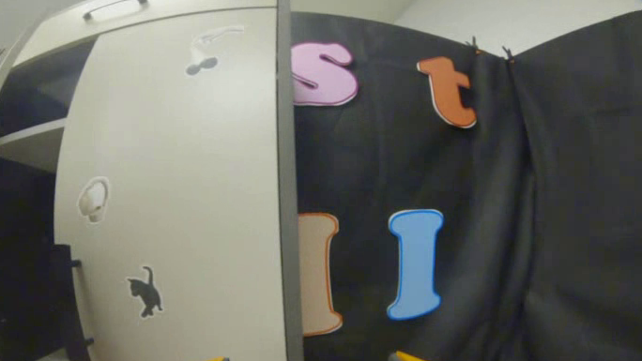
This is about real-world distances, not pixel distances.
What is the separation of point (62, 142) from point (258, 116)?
24.1 cm

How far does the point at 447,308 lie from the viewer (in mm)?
709

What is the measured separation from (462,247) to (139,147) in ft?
2.547

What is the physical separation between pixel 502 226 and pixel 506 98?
0.491m

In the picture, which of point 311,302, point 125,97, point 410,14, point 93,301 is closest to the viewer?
point 93,301

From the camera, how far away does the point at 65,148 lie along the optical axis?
10.19 inches

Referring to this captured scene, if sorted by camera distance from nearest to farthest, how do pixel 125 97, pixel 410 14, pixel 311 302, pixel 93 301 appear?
pixel 93 301
pixel 125 97
pixel 311 302
pixel 410 14

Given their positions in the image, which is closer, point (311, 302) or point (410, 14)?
point (311, 302)

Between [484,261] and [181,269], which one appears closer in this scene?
[181,269]

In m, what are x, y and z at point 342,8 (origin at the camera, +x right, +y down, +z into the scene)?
(0.163, -1.405, 1.832)

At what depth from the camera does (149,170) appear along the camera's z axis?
0.273 m

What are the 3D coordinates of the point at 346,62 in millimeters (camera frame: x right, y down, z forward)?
(73, -374, 777)

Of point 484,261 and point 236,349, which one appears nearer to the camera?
point 236,349

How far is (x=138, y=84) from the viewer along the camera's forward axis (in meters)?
0.293

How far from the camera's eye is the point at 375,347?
2.182 feet

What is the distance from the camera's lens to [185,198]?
273 millimetres

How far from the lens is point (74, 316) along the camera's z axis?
0.192 metres

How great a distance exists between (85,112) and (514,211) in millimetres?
992

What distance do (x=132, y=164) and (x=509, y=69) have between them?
1.201 metres

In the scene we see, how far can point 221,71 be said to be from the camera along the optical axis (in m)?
0.311

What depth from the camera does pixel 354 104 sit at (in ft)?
2.449

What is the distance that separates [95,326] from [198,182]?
0.221 meters

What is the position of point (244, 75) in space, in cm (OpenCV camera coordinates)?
(-8.2, -13.6, 31.3)
